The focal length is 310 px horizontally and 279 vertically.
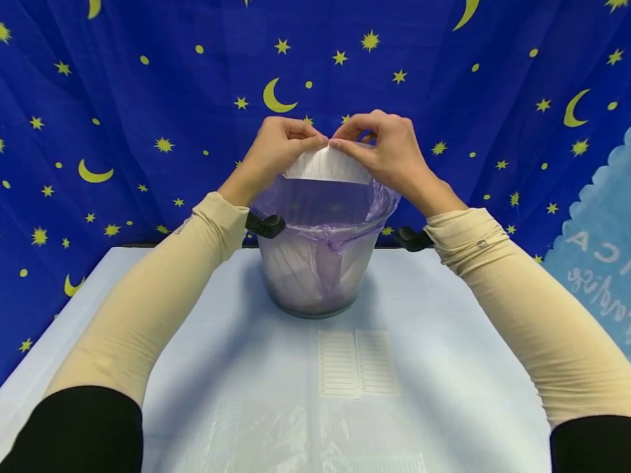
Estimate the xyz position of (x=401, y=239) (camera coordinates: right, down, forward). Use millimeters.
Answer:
(112, 4, 409)

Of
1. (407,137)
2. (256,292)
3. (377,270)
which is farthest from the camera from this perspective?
(377,270)

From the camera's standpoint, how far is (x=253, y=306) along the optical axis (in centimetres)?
66.7

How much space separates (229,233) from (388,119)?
0.790 ft

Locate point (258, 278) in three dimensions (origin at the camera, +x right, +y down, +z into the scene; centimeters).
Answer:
(-13.6, 11.1, 73.8)

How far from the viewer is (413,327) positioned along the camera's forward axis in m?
0.651

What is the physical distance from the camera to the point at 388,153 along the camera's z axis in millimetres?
372

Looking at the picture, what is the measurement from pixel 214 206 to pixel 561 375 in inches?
14.72

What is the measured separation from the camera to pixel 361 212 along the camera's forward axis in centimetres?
67.4

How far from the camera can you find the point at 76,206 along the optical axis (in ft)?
2.253

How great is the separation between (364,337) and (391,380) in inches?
3.73

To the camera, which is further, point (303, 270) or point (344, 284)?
point (344, 284)

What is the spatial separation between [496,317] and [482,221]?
11.1 centimetres

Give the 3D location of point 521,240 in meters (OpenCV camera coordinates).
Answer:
(0.481, 0.010, 0.747)

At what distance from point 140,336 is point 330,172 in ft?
1.063

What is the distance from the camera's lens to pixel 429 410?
51.3 centimetres

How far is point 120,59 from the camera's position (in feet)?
1.824

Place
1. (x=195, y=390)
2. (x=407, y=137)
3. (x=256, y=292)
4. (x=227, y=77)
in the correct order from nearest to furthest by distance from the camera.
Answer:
1. (x=407, y=137)
2. (x=195, y=390)
3. (x=227, y=77)
4. (x=256, y=292)

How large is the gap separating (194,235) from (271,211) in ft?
0.958

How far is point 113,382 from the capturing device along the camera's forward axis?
25.2 cm

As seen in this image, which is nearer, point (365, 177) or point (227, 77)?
point (365, 177)

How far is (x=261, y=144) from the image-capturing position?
1.288 feet
